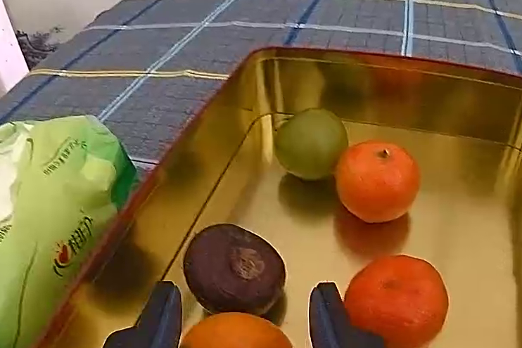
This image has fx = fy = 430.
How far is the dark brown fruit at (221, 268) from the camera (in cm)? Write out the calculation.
Actual span ≈ 4.0 cm
Edge pixels: (182, 267), (284, 270)
Span in the image = √((284 − 182)² + (270 − 267)²) = 102 px
Depth = focal length × actual span / span in the image = 430 × 4.0 / 102 = 16.9 cm
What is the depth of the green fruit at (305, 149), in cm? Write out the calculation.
Actual span ≈ 3.7 cm
Edge pixels: (293, 175), (325, 110)
Span in the image = √((325 − 293)² + (175 − 110)²) = 72 px
Depth = focal length × actual span / span in the image = 430 × 3.7 / 72 = 22.1 cm
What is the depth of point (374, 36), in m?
0.362
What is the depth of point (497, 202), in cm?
20.0
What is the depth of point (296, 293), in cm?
17.9
